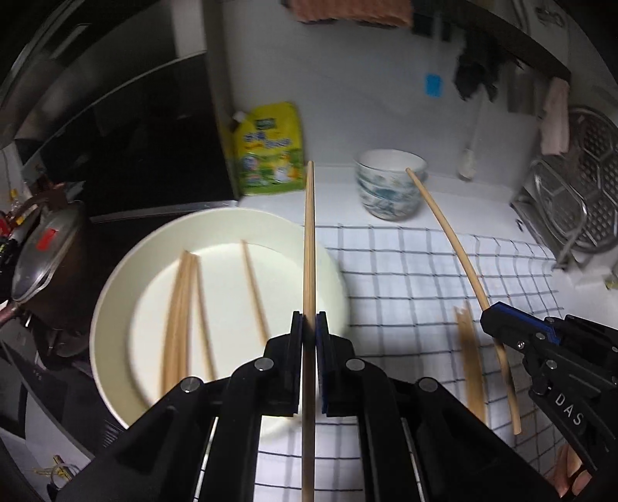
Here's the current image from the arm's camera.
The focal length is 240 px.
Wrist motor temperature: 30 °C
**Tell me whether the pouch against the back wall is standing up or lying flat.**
The pouch is standing upright against the wall.

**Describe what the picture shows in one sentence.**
Black grippers hold wooden chopsticks over a kitchen counter with a large white basin containing more chopsticks, a checked cloth, patterned bowls and a yellow-green pouch.

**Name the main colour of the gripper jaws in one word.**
Black

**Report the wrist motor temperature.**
The wrist motor temperature is 30 °C.

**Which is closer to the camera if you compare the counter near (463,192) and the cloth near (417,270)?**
The cloth.

